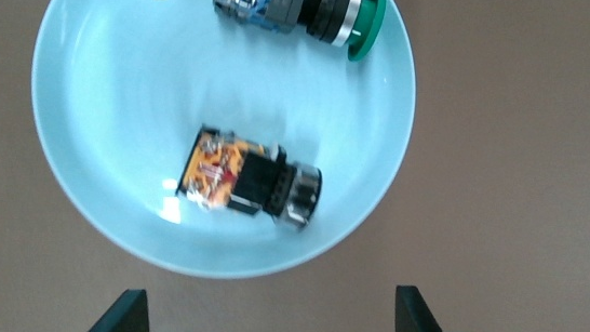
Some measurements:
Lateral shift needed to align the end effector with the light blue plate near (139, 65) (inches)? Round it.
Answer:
left 3 in
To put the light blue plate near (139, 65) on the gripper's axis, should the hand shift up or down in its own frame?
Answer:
up
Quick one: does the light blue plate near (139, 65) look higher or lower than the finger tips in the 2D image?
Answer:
higher
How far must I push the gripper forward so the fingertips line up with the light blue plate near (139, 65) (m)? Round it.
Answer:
0.05 m
